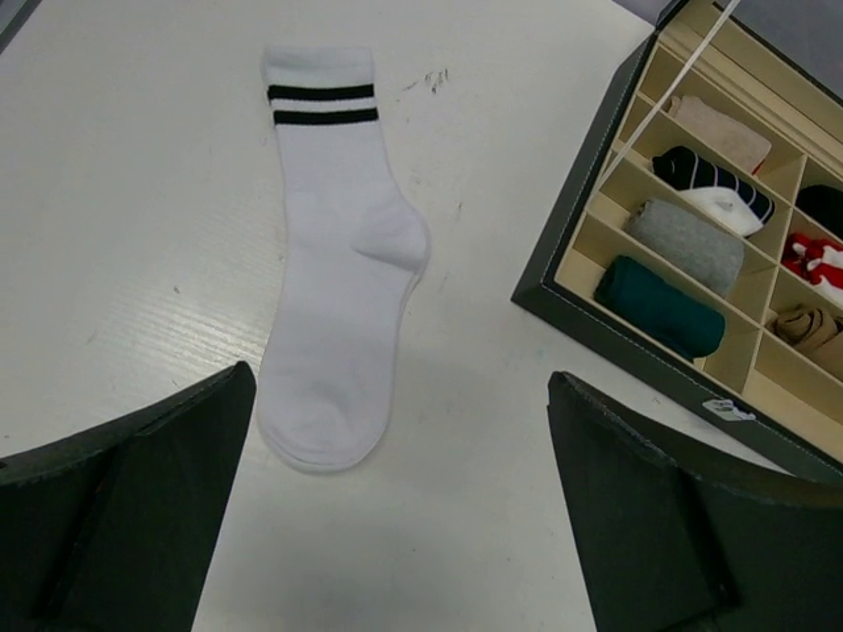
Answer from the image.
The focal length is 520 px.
Answer up or down. In the frame, which way is the box at column 777, row 400 from the white sock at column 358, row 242? Answer: down
The white sock doesn't move. Which way, right or left, does the box at column 777, row 400 need to travel in the image to reach it? Answer: left
Moving 8.2 centimeters along the pointing direction, do the gripper's fingertips overshoot the white sock? Answer: no
